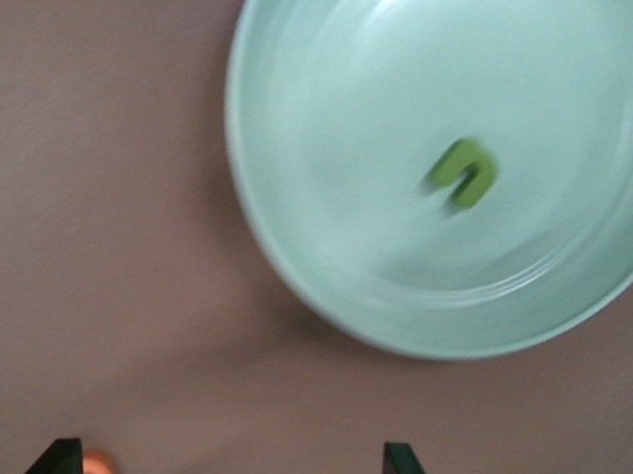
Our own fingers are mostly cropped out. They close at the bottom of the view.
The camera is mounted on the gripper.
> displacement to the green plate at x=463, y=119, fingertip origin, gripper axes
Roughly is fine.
9cm to the right, 11cm up and 7cm forward from the fingertips.
